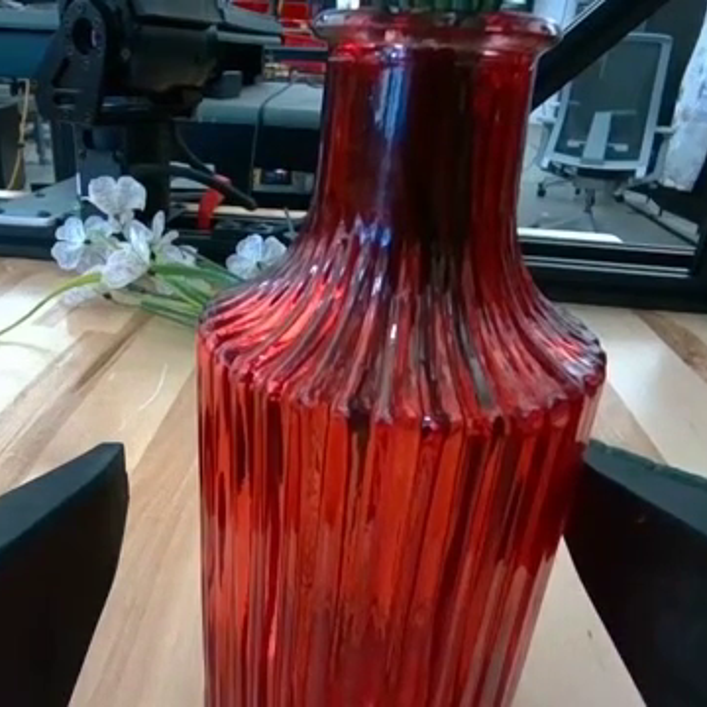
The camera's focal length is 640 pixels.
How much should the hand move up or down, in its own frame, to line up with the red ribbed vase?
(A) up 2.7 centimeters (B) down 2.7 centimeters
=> A
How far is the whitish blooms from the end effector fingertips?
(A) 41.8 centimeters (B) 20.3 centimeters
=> B
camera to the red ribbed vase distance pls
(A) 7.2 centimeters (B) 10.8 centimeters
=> A
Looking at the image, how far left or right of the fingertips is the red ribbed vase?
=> right 0.3 centimeters
